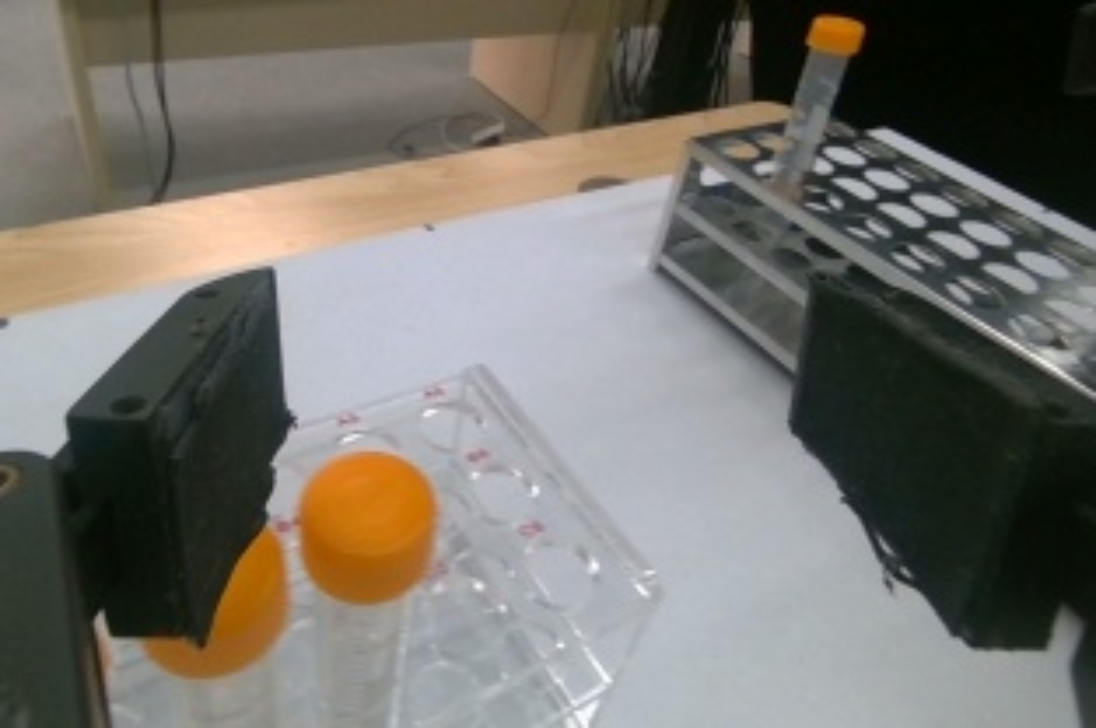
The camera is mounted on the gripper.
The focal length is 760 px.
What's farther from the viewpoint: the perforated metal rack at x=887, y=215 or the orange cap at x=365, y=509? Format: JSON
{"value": "perforated metal rack"}
